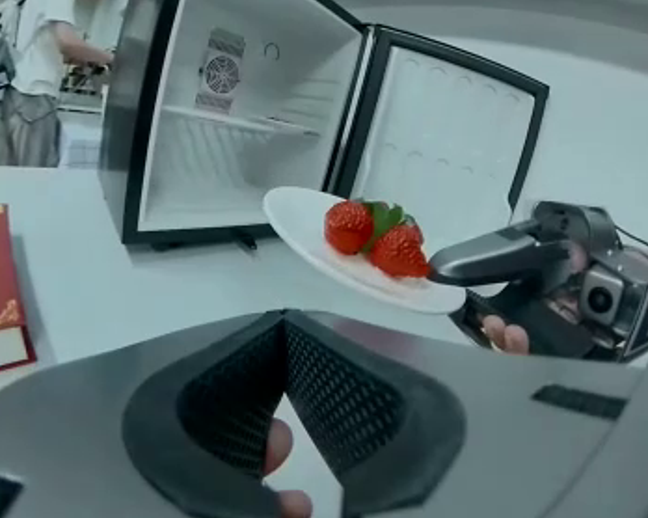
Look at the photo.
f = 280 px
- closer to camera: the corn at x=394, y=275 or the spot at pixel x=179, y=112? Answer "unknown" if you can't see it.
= unknown
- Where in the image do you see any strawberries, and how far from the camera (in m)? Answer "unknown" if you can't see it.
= x=375, y=235, 0.172 metres
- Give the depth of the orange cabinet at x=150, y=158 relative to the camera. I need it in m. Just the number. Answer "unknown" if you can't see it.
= unknown
